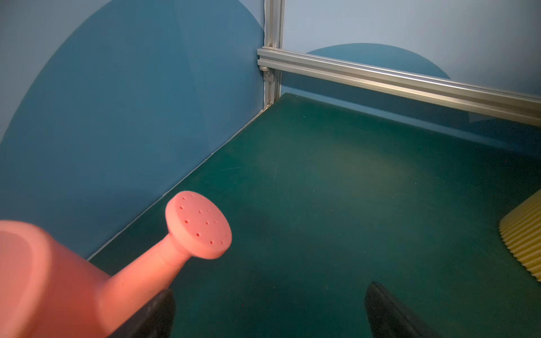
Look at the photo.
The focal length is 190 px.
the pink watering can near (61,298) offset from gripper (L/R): Left: 9 cm.
